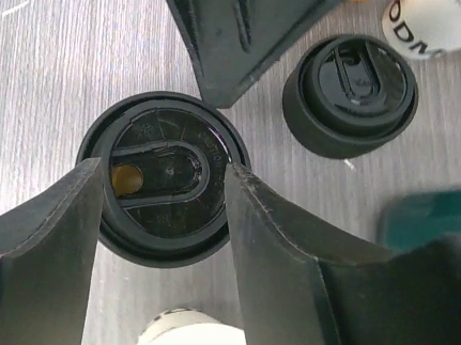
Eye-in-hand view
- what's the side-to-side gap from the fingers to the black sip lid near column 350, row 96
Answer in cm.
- 12.8 cm to the right.
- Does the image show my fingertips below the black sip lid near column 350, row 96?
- Yes.
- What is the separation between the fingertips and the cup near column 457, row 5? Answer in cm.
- About 25.6 cm.
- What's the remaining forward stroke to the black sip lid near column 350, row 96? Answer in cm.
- About 11.9 cm.
